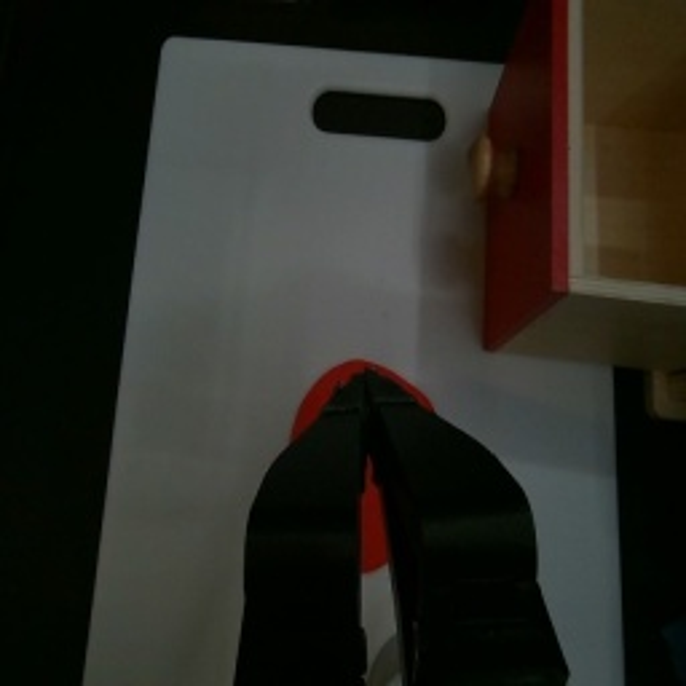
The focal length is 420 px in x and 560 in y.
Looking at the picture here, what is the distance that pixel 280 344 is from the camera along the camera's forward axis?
23.9 centimetres

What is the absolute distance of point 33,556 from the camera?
9.07 inches

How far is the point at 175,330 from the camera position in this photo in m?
0.24

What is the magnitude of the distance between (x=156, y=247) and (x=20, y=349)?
9.5 centimetres

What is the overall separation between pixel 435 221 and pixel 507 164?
2.16 inches

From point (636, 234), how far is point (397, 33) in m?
0.17

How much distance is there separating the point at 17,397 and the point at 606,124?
377 mm

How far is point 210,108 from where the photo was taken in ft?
0.86

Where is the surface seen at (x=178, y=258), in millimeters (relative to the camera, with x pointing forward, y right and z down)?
(248, -96, -38)

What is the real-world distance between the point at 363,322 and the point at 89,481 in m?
0.17

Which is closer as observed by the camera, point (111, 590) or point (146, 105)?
point (111, 590)

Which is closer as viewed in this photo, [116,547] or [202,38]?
[116,547]

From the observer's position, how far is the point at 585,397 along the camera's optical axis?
0.769ft

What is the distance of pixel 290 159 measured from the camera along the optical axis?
0.842 feet

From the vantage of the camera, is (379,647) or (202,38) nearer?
(379,647)

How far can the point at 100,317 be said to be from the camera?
0.25 meters

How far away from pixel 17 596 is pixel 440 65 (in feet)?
1.11

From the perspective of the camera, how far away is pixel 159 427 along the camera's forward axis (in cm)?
23.2

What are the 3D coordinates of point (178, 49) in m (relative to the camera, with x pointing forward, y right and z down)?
(0.272, -0.106, -0.144)

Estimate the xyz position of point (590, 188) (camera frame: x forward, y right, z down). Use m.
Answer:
(0.251, 0.151, -0.070)

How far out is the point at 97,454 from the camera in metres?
0.24
